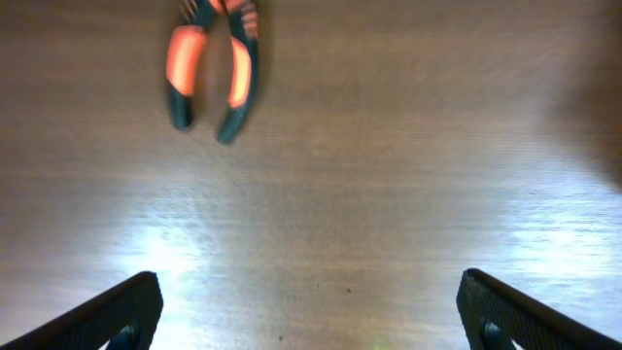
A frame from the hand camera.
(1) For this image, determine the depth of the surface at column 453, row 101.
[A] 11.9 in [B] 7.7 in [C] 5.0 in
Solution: [B] 7.7 in
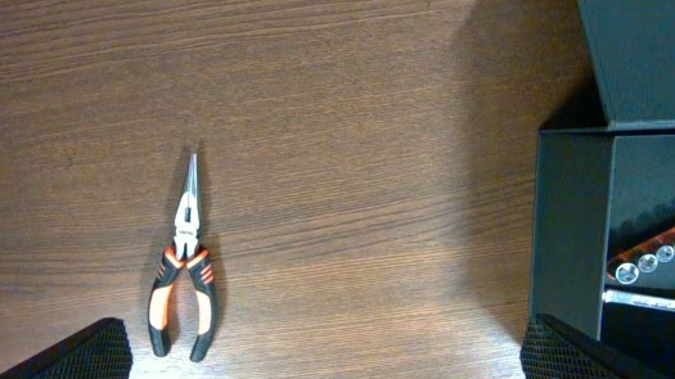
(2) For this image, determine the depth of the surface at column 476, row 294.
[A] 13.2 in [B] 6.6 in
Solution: [A] 13.2 in
